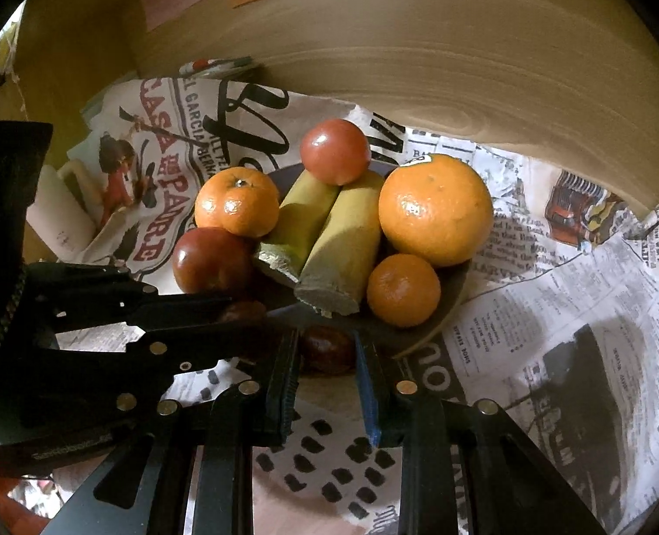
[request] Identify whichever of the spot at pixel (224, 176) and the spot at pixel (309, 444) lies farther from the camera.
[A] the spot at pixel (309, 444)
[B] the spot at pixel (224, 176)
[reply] [B] the spot at pixel (224, 176)
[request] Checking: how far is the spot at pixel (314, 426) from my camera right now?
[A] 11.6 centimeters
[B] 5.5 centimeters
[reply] [A] 11.6 centimeters
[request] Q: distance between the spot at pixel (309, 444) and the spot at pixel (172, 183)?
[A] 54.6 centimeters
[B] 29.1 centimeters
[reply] [B] 29.1 centimeters
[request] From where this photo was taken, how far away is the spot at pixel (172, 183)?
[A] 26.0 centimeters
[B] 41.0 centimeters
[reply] [A] 26.0 centimeters
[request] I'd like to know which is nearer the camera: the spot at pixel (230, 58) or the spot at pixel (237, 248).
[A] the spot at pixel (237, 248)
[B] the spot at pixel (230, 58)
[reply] [A] the spot at pixel (237, 248)
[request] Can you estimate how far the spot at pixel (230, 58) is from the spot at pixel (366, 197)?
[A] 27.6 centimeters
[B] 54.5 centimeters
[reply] [A] 27.6 centimeters
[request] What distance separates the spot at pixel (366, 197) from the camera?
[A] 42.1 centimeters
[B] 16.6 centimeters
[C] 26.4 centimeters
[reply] [B] 16.6 centimeters
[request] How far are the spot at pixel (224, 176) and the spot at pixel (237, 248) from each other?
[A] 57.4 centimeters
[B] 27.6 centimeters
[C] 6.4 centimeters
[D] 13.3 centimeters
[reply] [C] 6.4 centimeters
